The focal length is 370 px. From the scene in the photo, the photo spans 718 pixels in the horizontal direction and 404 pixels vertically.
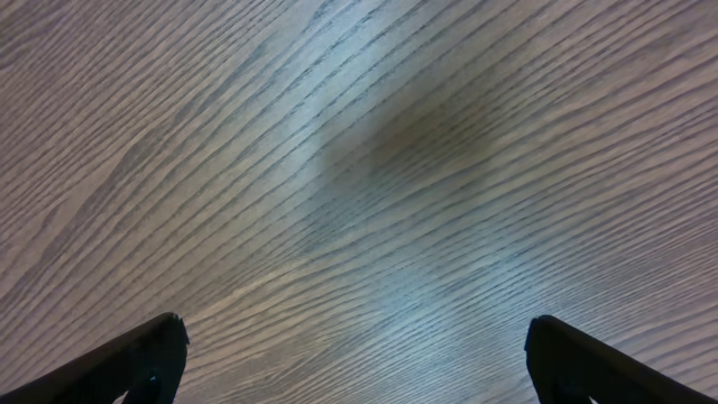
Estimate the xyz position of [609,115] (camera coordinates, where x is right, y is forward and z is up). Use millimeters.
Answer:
(143, 203, 48)

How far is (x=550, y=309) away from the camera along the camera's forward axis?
24.4 cm

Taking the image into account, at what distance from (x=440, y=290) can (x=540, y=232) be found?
74 mm

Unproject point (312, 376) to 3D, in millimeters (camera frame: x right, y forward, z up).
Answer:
(-34, 281, -136)

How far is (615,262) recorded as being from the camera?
0.752ft

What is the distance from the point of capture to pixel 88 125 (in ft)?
0.764

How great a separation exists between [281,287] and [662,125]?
254 mm

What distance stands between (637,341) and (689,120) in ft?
0.485

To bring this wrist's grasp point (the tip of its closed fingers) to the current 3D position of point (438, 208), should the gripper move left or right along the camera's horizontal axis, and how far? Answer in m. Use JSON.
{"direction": "right", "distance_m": 0.052}

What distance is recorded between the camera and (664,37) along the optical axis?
18.8 centimetres

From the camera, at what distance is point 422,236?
9.28 inches

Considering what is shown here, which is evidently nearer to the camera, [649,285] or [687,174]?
[687,174]

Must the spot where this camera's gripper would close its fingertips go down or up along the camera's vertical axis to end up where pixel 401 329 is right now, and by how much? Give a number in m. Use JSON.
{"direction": "down", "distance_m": 0.057}

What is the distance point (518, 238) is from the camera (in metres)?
0.230

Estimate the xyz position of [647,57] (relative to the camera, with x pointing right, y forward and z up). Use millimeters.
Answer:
(156, 192, 76)

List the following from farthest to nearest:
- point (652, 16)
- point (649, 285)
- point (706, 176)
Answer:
point (649, 285) → point (706, 176) → point (652, 16)

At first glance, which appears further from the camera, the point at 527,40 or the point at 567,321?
the point at 567,321

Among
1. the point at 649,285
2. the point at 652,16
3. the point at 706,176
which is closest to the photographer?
the point at 652,16

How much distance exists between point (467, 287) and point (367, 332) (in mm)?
78

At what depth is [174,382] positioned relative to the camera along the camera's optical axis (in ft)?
0.296

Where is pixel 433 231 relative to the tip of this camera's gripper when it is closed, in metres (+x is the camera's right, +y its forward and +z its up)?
(0.050, 0.139, 0.015)

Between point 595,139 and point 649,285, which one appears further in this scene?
point 649,285

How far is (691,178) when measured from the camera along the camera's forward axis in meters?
0.209

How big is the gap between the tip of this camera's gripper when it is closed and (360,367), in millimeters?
201

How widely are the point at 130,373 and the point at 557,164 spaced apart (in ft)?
0.734

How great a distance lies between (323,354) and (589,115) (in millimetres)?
236

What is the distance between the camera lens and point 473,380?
26.8 cm
